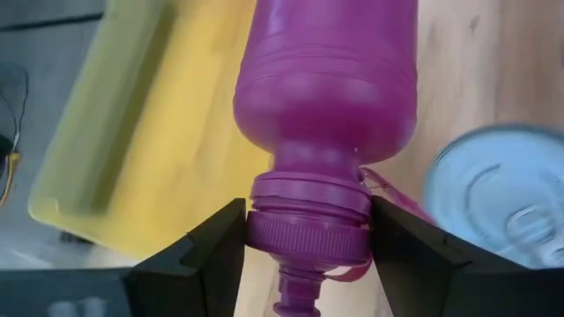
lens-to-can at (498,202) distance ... 14.4 cm
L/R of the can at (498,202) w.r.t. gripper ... right
